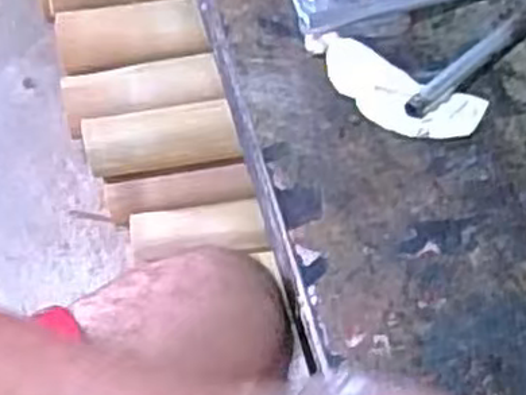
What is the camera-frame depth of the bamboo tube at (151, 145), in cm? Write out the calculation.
Edges: (84, 154), (236, 129)
Physical span parallel to the image plane ≈ 18.3 cm
Span in the image = √((236 − 84)² + (154 − 129)²) = 154 px
Focal length ≈ 890 px
Depth = focal length × physical span ÷ span in the image = 890 × 18.3 ÷ 154 = 105.8 cm
